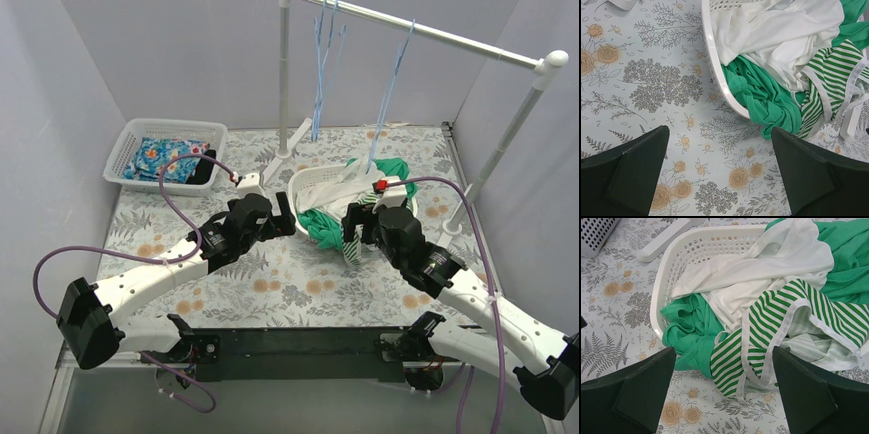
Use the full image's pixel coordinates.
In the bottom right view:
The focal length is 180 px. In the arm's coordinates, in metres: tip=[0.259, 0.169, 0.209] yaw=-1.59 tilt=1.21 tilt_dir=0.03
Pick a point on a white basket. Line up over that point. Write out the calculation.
White basket: pixel (666, 276)
Where the gripper would land: (734, 365)
Offset right in the image ~ -0.124 m
Offset up in the image ~ 0.167 m
Image right, in the arm's axes = (cos(yaw), sin(yaw)) = (cos(-1.59), sin(-1.59)) = (-0.019, -1.000)
Image up, in the arm's axes = (-sin(yaw), cos(yaw)) = (1.000, -0.019)
Move = offset right * image right + offset up * image up = -0.124 * (-0.019, -1.000) + 0.167 * (1.000, -0.019) = (0.169, 0.121) m
Target = tip + move = (0.259, 0.169) + (0.169, 0.121) = (0.428, 0.290) m
Distance to move = sqrt(0.169**2 + 0.121**2) = 0.208 m
Lined up before moving (within 0.02 m)? 0.208 >= 0.02, so no
